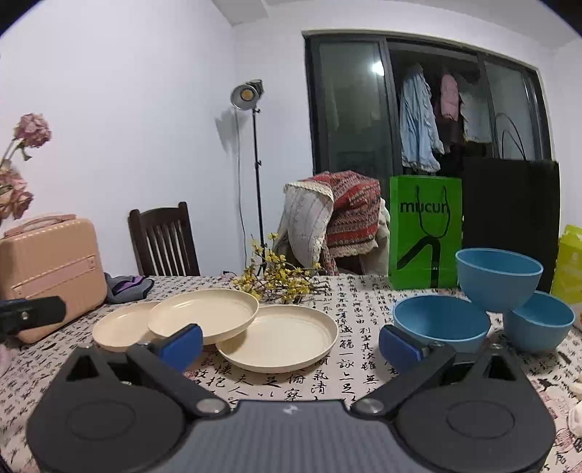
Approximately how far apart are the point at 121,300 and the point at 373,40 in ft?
8.194

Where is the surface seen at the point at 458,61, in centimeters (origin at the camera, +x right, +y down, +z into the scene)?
(160.9, -194.7, 167.9)

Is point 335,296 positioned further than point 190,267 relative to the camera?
No

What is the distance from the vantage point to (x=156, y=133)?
3.456 ft

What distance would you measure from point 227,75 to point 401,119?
173.5cm

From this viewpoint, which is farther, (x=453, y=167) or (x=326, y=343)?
(x=453, y=167)

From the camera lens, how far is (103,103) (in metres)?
0.692

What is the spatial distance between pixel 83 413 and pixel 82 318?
2.285 feet

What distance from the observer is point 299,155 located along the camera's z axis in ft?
6.230

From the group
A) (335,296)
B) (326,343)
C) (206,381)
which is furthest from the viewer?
(335,296)

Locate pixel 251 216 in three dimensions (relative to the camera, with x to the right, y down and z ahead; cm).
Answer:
(-29.5, -34.4, 196.7)

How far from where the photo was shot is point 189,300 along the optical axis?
0.520 m

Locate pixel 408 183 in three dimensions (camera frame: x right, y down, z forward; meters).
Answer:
(0.270, -0.183, 0.569)

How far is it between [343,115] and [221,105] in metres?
0.955

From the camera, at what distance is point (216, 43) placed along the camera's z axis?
147.6cm

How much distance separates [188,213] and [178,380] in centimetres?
146.4

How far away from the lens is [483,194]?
1.673 ft

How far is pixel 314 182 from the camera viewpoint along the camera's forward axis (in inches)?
47.64

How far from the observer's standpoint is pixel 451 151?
2.465 m

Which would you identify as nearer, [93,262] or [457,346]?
[457,346]

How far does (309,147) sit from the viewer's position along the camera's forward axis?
6.179 ft

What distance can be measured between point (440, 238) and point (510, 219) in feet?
0.621

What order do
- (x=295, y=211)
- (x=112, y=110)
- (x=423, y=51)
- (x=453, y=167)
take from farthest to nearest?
(x=453, y=167)
(x=423, y=51)
(x=295, y=211)
(x=112, y=110)
